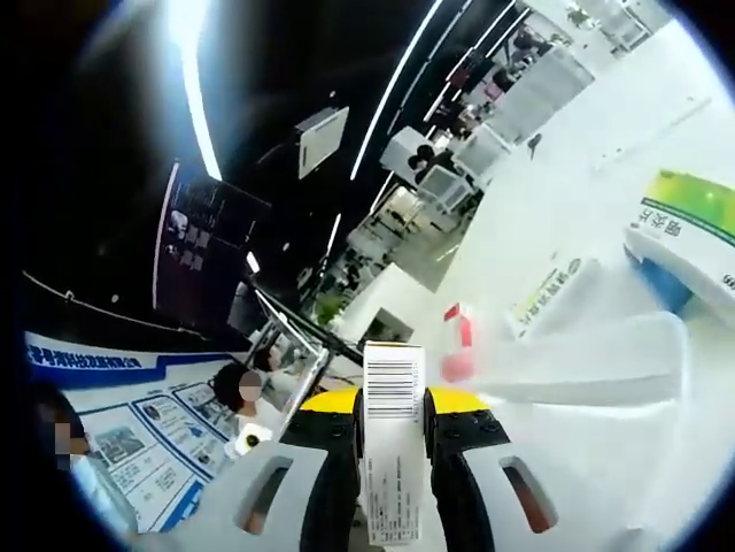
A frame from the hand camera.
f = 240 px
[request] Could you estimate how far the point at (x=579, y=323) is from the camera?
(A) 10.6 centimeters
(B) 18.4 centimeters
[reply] B
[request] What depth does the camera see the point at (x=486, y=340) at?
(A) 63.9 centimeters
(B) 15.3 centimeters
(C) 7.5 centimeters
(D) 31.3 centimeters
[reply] D
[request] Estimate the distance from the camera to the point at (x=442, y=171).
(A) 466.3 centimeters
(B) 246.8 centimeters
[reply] B
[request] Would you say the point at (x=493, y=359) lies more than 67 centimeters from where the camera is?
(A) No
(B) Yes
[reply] A
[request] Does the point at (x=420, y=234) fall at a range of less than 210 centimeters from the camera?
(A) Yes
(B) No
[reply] B
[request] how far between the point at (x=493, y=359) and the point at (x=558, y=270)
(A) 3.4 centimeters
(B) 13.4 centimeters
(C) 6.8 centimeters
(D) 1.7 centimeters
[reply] B
